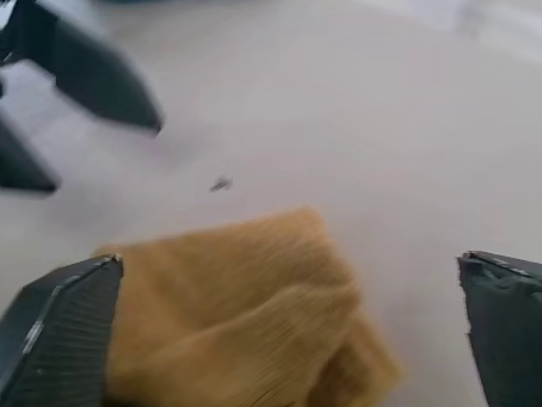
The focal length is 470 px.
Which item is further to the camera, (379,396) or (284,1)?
(284,1)

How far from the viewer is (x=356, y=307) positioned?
13.7cm

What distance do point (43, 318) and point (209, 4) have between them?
28.3cm

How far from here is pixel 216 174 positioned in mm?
205

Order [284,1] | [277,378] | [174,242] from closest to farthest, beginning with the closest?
1. [277,378]
2. [174,242]
3. [284,1]

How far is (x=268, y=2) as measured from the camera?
31.0 cm

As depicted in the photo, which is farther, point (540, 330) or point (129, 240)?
point (129, 240)

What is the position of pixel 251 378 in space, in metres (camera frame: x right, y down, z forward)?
(-0.005, 0.043, 0.113)

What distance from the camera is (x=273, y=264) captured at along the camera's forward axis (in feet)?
0.481

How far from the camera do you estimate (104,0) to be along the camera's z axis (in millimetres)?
309

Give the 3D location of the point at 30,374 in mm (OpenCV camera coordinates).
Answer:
(-32, 22, 59)

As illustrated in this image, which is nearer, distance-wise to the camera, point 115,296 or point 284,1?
point 115,296

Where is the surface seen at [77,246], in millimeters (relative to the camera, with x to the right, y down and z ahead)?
(-75, 17, 177)

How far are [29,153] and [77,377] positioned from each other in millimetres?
97

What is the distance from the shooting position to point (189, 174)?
20.5 centimetres

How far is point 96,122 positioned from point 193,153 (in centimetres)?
5.3

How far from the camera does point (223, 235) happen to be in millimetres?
155

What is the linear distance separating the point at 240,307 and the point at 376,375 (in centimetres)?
4.3

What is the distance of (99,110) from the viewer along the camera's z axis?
0.616 ft

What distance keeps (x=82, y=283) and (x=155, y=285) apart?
0.179ft

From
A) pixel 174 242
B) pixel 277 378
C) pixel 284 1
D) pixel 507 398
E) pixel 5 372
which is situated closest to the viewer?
pixel 5 372

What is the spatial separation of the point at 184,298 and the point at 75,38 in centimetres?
11.9

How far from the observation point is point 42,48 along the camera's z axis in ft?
0.622
